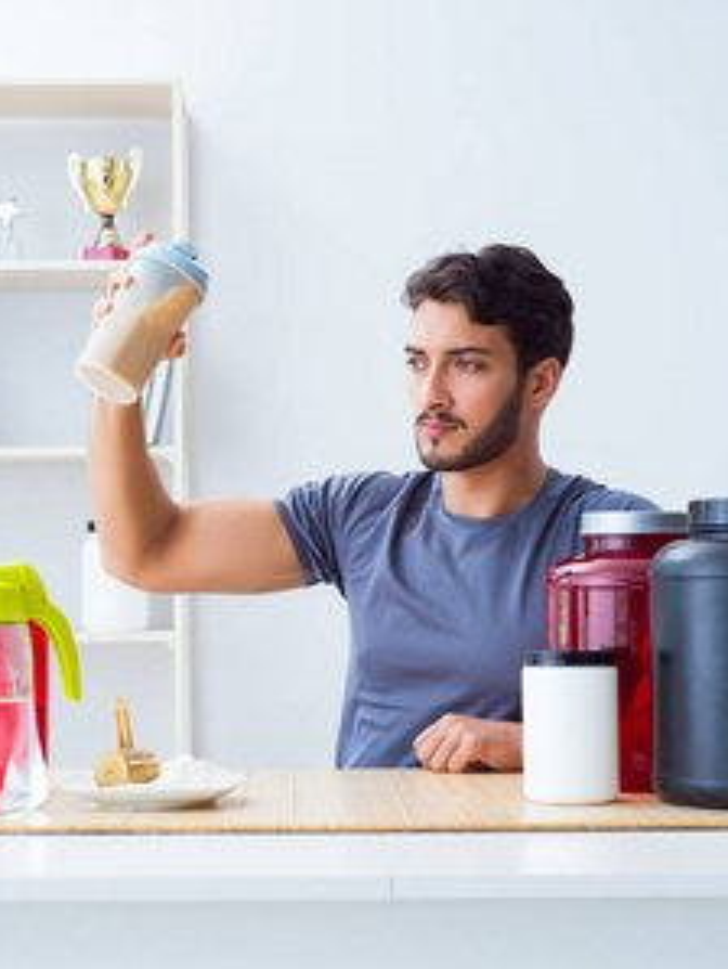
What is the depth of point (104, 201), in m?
3.463
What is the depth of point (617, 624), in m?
1.416
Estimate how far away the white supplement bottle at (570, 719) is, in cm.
130.1
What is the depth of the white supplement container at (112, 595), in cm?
340.0
